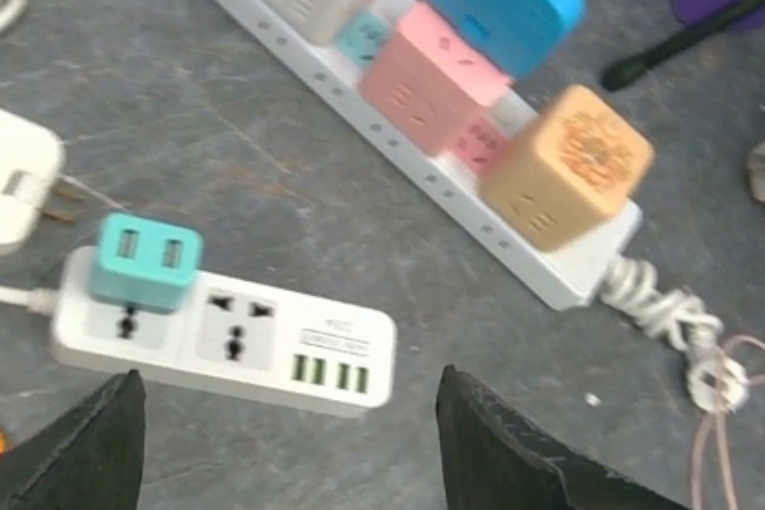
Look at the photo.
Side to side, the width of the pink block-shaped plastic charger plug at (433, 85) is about 5.7 centimeters.
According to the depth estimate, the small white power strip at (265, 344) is 36.7 centimeters from the camera.
